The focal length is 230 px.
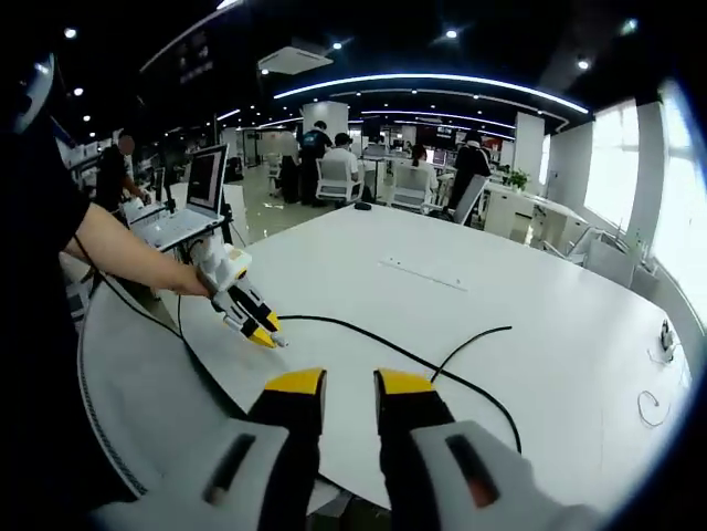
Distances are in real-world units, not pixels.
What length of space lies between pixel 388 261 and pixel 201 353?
0.594 metres

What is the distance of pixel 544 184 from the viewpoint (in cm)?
369.4

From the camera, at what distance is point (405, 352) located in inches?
16.81

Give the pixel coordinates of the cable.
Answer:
(328, 320)

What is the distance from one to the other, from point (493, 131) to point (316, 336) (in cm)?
648.1

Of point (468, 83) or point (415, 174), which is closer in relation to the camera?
point (415, 174)

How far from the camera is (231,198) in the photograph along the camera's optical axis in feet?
6.650

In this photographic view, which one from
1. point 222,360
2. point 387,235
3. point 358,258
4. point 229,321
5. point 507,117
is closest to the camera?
point 229,321

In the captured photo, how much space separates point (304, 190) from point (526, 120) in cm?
512.5

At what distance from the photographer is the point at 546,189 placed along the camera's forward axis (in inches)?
146.84

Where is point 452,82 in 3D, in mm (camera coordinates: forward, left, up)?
(3286, -2015, 3777)

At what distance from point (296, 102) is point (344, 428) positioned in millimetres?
6311

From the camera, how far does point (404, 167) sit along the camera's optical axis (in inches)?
103.16

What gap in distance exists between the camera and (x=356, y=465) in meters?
0.239

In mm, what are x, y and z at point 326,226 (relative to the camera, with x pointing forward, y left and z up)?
(1024, 117, 191)

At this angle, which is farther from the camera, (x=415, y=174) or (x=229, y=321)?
(x=415, y=174)

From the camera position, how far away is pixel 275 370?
38.2cm

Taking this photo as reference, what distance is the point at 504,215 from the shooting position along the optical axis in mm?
2588
